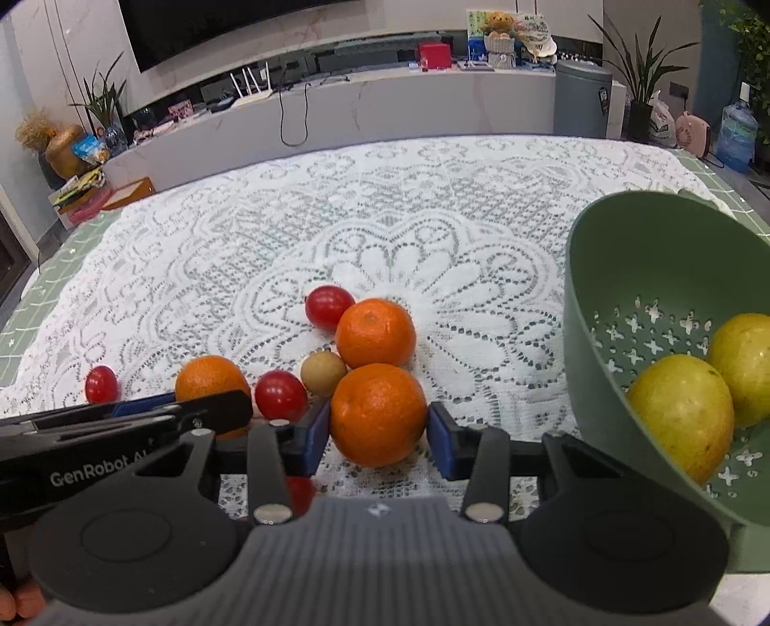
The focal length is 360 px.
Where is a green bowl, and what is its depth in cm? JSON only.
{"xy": [659, 268], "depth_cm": 18.5}
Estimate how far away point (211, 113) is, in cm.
142.4
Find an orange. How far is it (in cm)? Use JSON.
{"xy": [378, 418], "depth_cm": 13.1}
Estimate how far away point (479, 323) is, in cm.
22.3
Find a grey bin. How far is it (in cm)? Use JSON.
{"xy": [583, 85], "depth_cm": 101.8}
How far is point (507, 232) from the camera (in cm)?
28.1
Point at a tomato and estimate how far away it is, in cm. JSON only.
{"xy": [327, 303], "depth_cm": 22.1}
